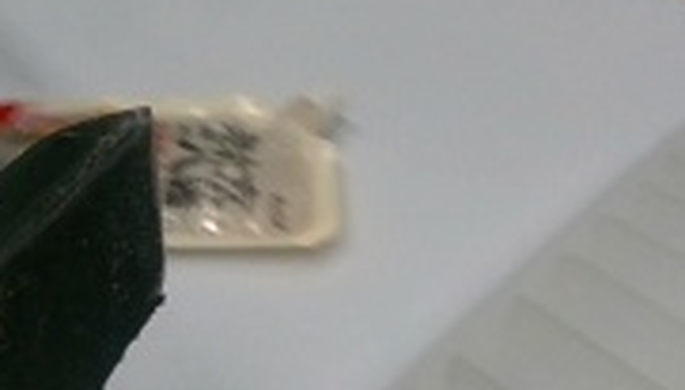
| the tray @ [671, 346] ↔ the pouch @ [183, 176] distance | 19.4 cm |
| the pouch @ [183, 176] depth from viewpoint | 33.6 cm |
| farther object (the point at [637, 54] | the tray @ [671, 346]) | the point at [637, 54] |
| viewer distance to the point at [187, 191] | 33.1 cm |
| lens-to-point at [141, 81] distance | 41.4 cm |
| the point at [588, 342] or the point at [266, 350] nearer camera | the point at [588, 342] |
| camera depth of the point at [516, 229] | 34.9 cm |
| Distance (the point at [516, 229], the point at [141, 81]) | 19.8 cm |
